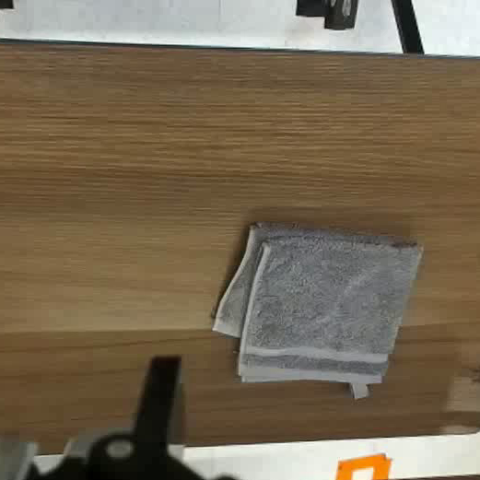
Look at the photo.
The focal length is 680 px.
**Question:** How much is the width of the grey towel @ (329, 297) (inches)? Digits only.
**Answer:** 7.9

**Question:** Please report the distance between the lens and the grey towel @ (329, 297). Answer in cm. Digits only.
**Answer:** 72.1

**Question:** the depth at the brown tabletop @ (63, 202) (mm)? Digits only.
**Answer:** 633

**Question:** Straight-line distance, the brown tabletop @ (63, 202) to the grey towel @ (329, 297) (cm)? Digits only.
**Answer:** 28.7

